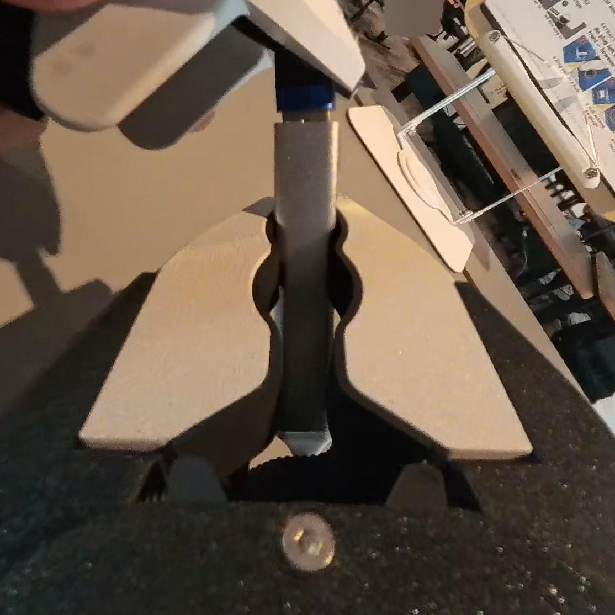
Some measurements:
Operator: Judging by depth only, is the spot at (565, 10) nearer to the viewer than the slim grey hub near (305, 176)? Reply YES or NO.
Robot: NO.
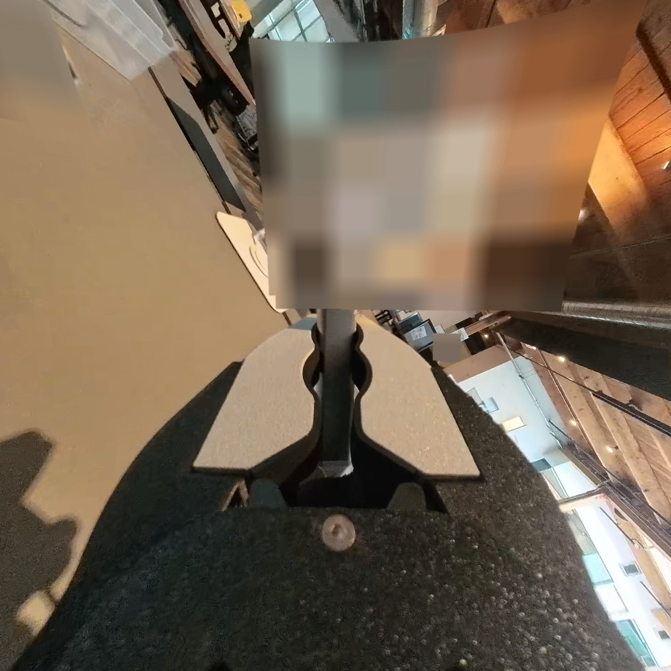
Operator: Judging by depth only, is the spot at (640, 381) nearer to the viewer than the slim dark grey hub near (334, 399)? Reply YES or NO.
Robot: NO.
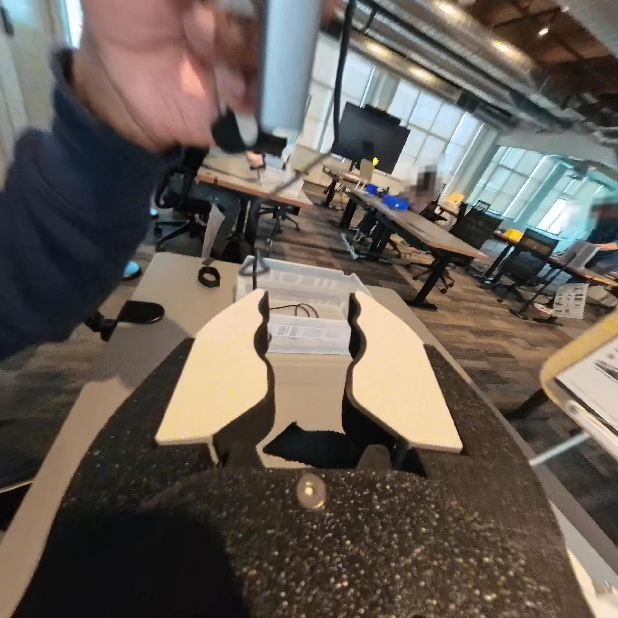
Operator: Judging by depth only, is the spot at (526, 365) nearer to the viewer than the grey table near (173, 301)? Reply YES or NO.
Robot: NO.
